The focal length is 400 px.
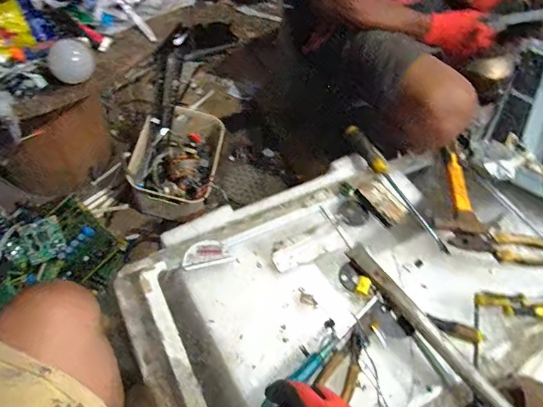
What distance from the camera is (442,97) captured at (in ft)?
2.40

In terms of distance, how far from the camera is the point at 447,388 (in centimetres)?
58.9

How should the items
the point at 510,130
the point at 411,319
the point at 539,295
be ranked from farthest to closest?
1. the point at 510,130
2. the point at 539,295
3. the point at 411,319

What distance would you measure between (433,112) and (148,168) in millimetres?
643

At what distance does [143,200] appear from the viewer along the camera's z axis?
3.242 feet

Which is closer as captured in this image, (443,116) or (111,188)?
(443,116)

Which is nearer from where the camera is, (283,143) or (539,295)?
(539,295)

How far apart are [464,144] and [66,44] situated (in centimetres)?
76.7

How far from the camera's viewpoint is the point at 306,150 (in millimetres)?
1160

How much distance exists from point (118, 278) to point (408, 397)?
0.46m

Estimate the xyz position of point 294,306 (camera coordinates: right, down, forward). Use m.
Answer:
(0.034, 0.161, 0.626)

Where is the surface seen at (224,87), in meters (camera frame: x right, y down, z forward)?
(-0.166, -0.403, 1.355)

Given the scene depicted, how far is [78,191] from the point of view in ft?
3.39

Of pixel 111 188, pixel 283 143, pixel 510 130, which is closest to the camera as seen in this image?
pixel 510 130

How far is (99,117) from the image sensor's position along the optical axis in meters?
1.17

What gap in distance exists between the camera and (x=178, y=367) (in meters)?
0.55

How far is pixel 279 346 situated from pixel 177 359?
0.485 ft

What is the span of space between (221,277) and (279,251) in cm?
10.6

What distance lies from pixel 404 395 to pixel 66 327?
45.5 cm

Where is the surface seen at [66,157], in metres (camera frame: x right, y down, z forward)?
(-0.623, -0.139, 1.158)

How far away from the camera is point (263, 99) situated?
120.2cm

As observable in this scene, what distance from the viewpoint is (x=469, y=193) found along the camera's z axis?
780 millimetres
